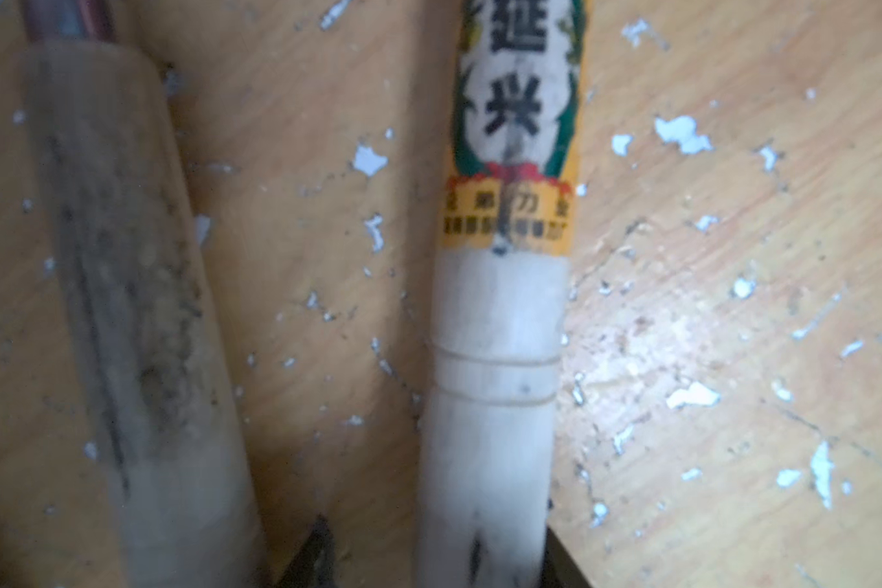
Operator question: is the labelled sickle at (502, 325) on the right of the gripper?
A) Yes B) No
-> A) Yes
